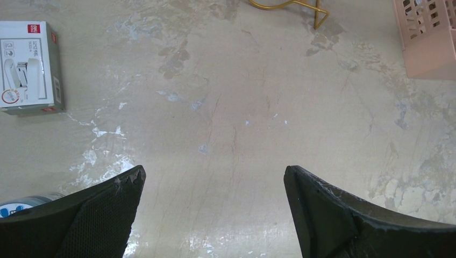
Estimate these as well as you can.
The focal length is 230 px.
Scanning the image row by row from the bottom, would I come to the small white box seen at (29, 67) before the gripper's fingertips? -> no
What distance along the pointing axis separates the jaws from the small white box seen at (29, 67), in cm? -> 16.1 cm
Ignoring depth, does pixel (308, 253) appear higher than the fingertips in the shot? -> no
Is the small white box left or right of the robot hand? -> left
